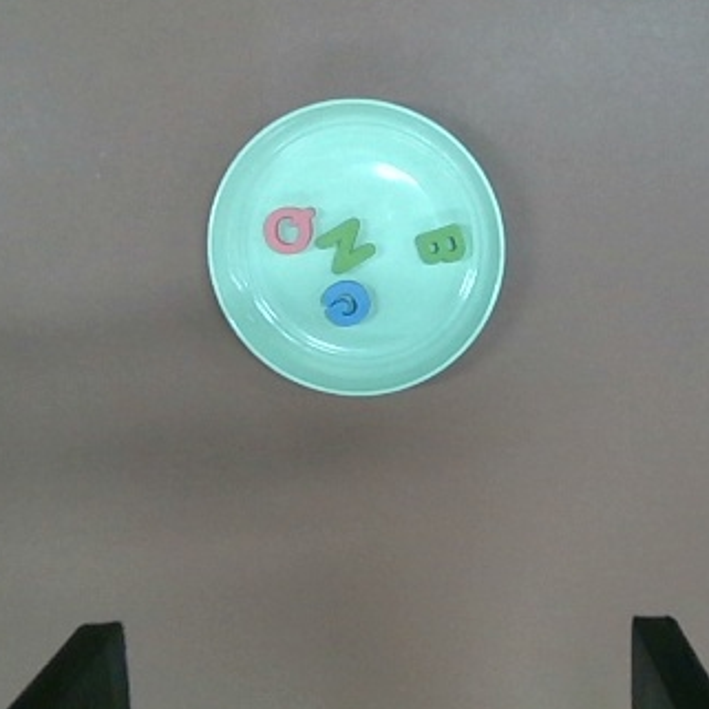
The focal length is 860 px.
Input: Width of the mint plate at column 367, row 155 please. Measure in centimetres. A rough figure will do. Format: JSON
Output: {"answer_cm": 20}
